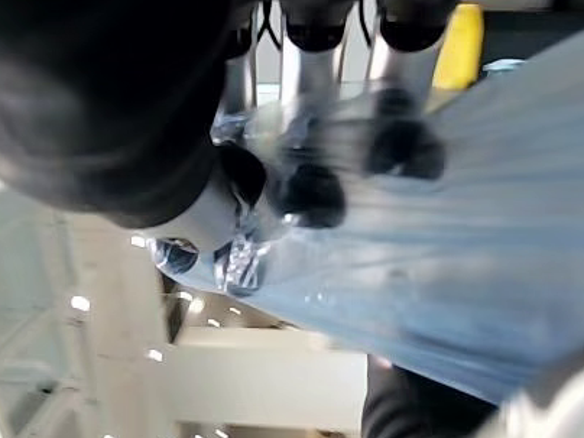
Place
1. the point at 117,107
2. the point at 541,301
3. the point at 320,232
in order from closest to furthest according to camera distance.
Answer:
the point at 117,107 → the point at 541,301 → the point at 320,232

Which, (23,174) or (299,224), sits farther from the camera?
(299,224)

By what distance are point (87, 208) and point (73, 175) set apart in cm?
1.3

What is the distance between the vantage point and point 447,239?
0.081 meters

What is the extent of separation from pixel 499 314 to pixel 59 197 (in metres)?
0.070

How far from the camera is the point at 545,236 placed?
3.05 inches

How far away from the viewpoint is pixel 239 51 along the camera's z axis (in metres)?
0.123

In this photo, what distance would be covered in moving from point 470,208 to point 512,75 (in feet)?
0.139

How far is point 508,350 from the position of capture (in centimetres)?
7.8

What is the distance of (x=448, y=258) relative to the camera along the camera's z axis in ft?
0.262

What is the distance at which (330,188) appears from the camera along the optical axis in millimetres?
103

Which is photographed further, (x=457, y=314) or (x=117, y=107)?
(x=457, y=314)

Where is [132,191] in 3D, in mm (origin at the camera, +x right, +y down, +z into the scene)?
(-24, -4, 66)

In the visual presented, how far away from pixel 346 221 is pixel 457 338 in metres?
0.033

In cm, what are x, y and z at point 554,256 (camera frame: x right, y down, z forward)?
(3.9, 0.6, 7.7)

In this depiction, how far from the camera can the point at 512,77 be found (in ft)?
0.358

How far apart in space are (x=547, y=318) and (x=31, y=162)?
0.079m

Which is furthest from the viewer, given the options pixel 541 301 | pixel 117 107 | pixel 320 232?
pixel 320 232

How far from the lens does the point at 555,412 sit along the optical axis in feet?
0.269

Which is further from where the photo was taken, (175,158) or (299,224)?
(299,224)

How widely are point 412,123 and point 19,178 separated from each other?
81mm

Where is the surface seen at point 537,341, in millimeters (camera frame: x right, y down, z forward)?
(37, 19, 78)

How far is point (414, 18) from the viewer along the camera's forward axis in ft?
0.314
